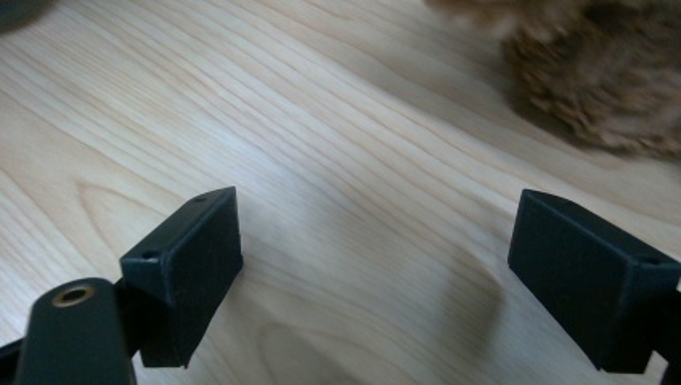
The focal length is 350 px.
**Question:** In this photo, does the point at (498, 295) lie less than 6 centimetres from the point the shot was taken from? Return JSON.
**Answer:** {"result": false}

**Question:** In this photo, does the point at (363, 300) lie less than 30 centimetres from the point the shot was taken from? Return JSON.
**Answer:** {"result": true}

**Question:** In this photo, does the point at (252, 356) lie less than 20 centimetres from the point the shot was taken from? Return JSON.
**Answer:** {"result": true}

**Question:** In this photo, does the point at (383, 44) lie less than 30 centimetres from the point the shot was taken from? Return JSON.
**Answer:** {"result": true}

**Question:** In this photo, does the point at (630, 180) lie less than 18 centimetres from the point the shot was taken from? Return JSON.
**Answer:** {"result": true}

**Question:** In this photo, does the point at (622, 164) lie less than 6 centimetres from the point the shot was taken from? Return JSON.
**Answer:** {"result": false}

